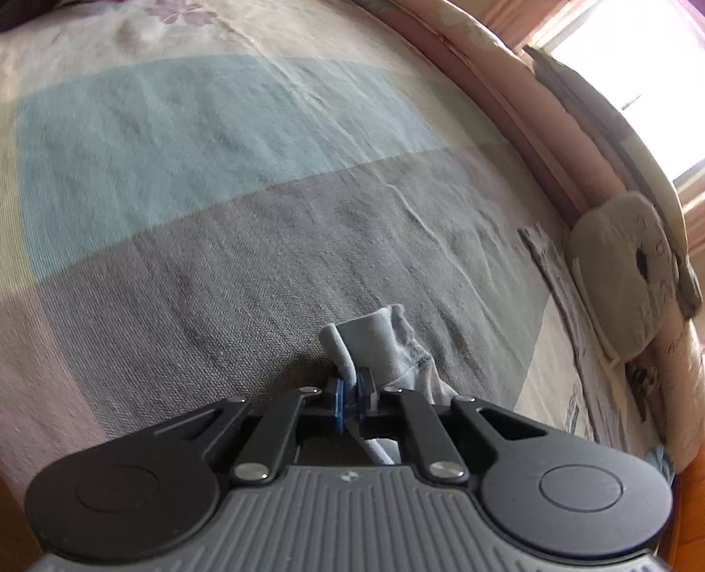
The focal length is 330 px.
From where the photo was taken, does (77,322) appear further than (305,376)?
No

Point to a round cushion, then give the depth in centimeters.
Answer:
[619, 276], 45.5 centimeters

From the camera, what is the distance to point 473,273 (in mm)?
282

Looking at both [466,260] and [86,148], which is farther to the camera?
[466,260]

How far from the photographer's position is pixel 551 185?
65.9 cm

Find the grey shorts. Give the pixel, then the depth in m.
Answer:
(379, 341), 0.167 m

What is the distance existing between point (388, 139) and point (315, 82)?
0.328ft

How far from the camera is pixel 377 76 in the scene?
1.334 ft

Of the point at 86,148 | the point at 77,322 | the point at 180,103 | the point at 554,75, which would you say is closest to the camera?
the point at 77,322

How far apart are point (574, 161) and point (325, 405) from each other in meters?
0.798

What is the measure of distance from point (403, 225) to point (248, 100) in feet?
0.534

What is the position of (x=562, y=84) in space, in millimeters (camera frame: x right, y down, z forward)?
(531, -517, 596)

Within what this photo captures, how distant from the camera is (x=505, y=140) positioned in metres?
0.663

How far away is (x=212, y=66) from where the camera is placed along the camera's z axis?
0.226m

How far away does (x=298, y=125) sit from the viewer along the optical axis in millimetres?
246

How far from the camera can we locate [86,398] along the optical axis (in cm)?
9.5

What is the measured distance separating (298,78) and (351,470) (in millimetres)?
341

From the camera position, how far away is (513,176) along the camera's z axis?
54.4 centimetres

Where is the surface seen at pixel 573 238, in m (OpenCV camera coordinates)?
(0.403, -0.090, 0.501)
